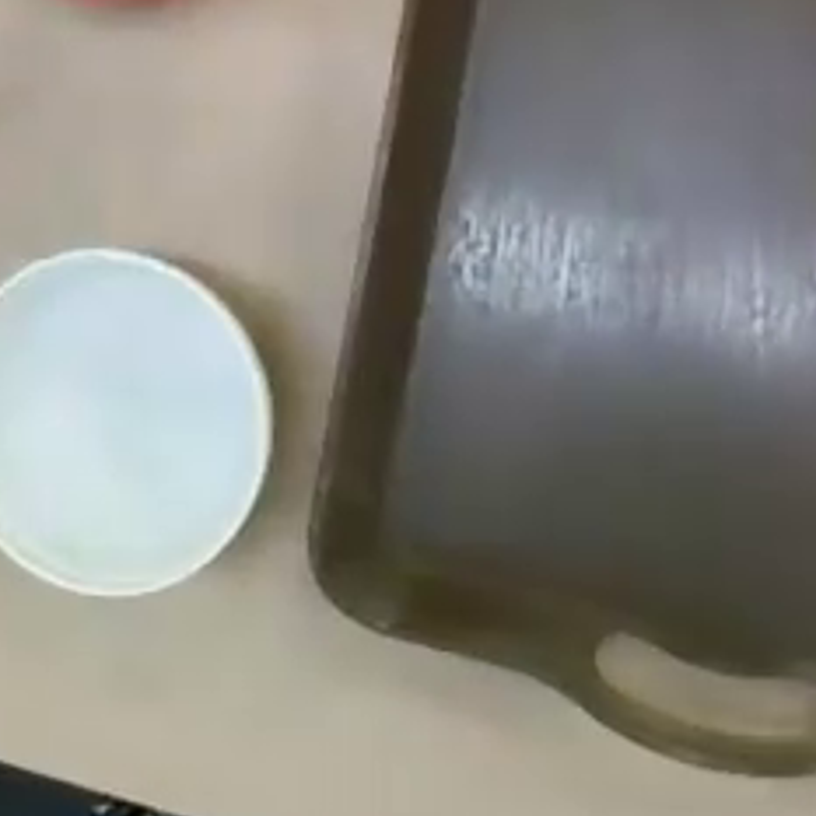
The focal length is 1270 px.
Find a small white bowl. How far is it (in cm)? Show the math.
Position in the image: (103, 383)
Opposite edges: (108, 250), (108, 593)
Apparent size = 593 - 250 = 343 px
Physical size ≈ 12.2 cm
Distance = focal length × physical size / apparent size = 1270 × 12.2 / 343 = 45.2 cm
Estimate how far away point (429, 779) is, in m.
0.45
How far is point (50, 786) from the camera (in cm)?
65.1
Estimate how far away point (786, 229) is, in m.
0.37
